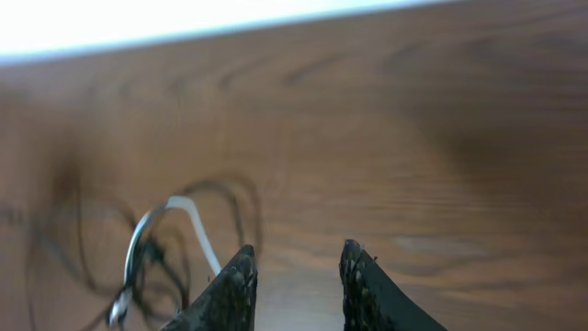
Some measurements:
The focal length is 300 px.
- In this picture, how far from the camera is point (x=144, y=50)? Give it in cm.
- I'd say 54 centimeters.
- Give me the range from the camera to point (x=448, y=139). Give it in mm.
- Around 321 millimeters.
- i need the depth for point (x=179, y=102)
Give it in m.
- 0.47 meters.
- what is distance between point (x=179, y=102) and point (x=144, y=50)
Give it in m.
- They're about 0.16 meters apart.
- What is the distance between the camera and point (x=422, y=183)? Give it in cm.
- Approximately 32 centimeters.
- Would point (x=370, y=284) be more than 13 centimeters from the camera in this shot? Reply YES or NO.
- NO
